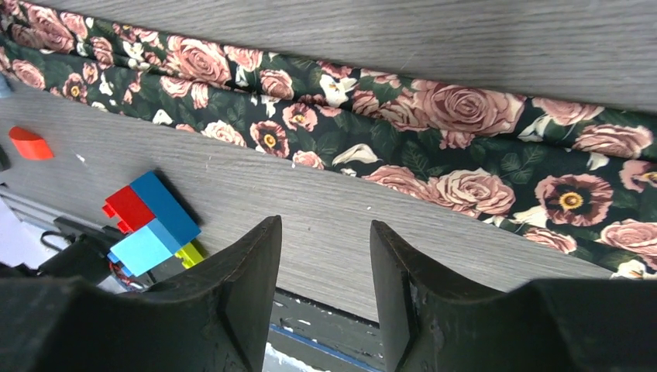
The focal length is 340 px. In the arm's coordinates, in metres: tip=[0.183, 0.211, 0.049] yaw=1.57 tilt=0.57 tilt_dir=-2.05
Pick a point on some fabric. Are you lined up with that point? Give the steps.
Fabric: at (537, 164)
Spot straight below the gripper: (360, 181)
Error right in the image ≈ 0.072 m
Error up in the image ≈ 0.037 m
Image right, in the arm's axes = (cos(yaw), sin(yaw)) = (cos(1.57), sin(1.57)) = (0.001, 1.000)
Image up, in the arm's axes = (-sin(yaw), cos(yaw)) = (-1.000, 0.001)
Move = error right × image right + error up × image up = 0.072 × (0.001, 1.000) + 0.037 × (-1.000, 0.001) = (-0.037, 0.072) m
Goal = tip + move = (0.183, 0.211) + (-0.037, 0.072) = (0.146, 0.283) m
Distance to move = √((-0.037)² + 0.072²) = 0.081 m
Lined up (within 0.02 m)? 0.081 ≥ 0.02, so no
